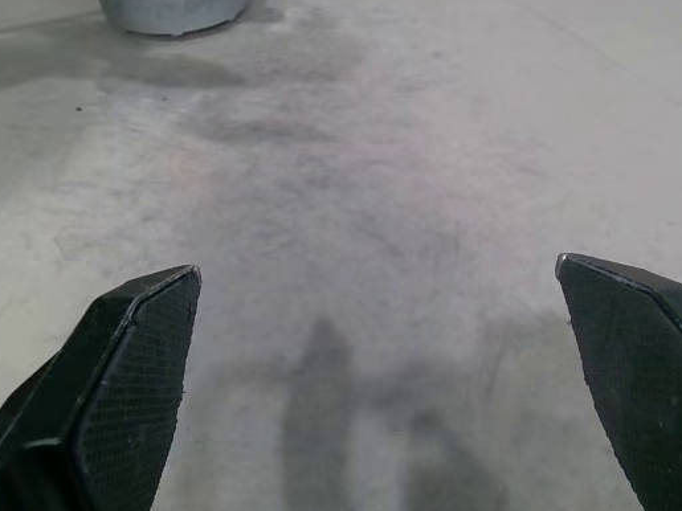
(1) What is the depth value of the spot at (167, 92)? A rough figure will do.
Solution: 28cm
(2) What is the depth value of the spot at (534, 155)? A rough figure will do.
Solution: 24cm
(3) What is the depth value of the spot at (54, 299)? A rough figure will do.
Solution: 19cm
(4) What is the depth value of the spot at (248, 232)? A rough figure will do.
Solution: 21cm
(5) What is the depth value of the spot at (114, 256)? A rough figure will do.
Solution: 20cm
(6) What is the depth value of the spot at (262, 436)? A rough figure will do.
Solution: 16cm
